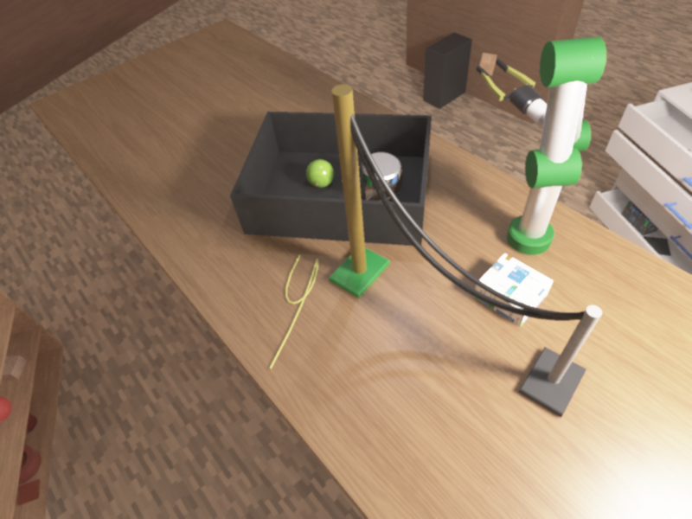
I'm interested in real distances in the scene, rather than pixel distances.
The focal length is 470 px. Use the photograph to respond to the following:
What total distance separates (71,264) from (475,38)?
2.183 metres

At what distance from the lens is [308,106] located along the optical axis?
137.8 cm

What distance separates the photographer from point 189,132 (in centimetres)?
134.6

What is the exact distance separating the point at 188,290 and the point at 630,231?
164.6 cm

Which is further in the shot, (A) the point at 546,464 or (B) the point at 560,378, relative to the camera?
(B) the point at 560,378

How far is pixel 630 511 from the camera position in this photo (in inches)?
26.66

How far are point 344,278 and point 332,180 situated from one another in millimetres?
314

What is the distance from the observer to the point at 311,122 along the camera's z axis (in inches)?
45.81

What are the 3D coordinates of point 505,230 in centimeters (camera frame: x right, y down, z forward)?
(34.4, -6.3, 102.4)

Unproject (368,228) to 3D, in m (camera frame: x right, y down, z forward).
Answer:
(0.046, -0.065, 0.998)

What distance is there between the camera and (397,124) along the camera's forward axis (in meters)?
1.130

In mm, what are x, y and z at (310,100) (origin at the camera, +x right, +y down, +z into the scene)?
(-103, -467, 1397)

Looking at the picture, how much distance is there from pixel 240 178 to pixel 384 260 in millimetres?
356

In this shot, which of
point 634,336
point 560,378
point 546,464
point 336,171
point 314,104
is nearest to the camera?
point 546,464

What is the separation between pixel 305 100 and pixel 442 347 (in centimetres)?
87.7

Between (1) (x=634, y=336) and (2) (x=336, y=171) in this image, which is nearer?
(1) (x=634, y=336)

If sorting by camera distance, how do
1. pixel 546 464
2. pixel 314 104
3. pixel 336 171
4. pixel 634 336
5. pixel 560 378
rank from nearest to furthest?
pixel 546 464 → pixel 560 378 → pixel 634 336 → pixel 336 171 → pixel 314 104

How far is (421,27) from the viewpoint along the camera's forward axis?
2.602 m

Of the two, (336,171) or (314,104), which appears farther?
(314,104)

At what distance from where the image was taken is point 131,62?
1.633m

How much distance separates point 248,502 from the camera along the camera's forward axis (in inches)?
55.37

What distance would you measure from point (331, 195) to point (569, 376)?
2.087 ft

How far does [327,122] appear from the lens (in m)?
1.156
